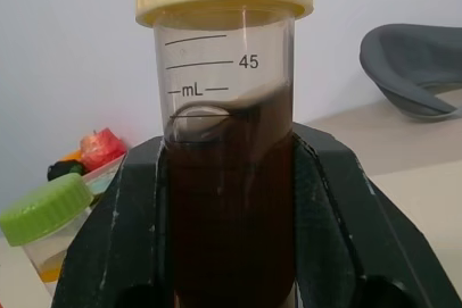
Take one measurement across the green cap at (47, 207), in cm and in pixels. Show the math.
Actual span ≈ 3.2 cm
Edge pixels: (5, 235), (84, 184)
Apparent span = √((84 − 5)² + (235 − 184)²) = 94 px
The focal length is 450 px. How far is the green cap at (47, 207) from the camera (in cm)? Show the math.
Distance from the camera = focal length × actual span ÷ apparent span = 450 × 3.2 ÷ 94 = 15.3 cm
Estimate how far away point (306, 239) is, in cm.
7.6
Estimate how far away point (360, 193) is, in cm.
6.7
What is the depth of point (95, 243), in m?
0.063
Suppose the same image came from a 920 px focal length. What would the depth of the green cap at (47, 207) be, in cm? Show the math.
Distance from the camera = focal length × actual span ÷ apparent span = 920 × 3.2 ÷ 94 = 31.3 cm
